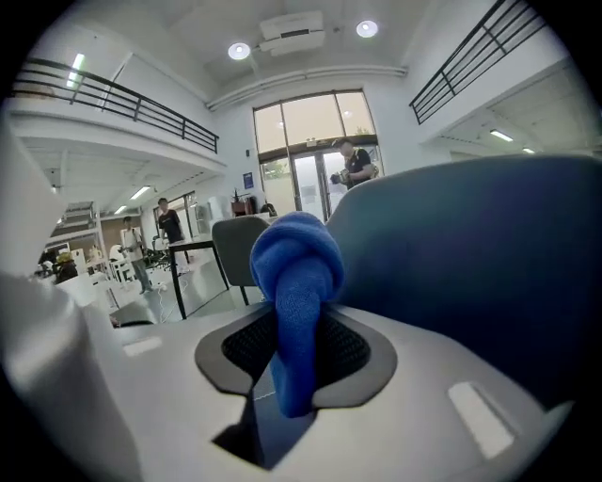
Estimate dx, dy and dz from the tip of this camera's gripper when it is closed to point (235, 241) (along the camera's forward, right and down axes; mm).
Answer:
(543, -307, -29)

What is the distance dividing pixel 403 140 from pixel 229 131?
4.778m

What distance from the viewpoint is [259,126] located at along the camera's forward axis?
3469 mm

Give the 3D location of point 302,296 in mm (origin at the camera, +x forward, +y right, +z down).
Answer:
(82, 1, 36)

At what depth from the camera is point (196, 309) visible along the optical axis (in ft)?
3.787

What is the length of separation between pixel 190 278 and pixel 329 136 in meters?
4.528

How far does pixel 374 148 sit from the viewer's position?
3201mm

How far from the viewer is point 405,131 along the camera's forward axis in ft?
8.784

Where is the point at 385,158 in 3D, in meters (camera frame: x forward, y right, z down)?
(2.961, 2.096, -1.937)

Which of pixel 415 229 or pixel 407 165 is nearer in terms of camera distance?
pixel 415 229

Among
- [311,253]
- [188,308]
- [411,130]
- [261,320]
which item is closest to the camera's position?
[261,320]

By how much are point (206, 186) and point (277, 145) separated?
7.973 feet

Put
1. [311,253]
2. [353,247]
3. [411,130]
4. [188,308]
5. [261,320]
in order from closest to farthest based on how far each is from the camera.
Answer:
[261,320] → [311,253] → [353,247] → [188,308] → [411,130]

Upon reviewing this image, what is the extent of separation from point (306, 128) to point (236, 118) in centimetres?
209.6

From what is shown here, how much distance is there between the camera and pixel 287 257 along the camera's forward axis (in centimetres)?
9.0

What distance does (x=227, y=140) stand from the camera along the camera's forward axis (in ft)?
11.070

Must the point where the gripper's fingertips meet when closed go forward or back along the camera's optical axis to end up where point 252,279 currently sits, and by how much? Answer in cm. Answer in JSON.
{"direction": "forward", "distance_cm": 63.2}

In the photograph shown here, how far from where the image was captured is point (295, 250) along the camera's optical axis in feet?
0.300

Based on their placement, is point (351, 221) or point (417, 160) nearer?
point (351, 221)

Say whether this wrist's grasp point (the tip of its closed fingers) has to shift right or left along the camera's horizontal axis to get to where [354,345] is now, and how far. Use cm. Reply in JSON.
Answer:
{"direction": "right", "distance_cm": 3.3}

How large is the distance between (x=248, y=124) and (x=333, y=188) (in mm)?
3017

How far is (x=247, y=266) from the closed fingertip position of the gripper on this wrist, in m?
0.665

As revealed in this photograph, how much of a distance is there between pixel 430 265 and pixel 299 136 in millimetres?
4350

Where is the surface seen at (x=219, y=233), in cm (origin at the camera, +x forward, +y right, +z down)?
(64.1, -39.8, -1.3)

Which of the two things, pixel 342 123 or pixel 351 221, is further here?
pixel 342 123

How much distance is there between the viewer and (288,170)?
3.657 m

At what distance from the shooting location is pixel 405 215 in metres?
0.090
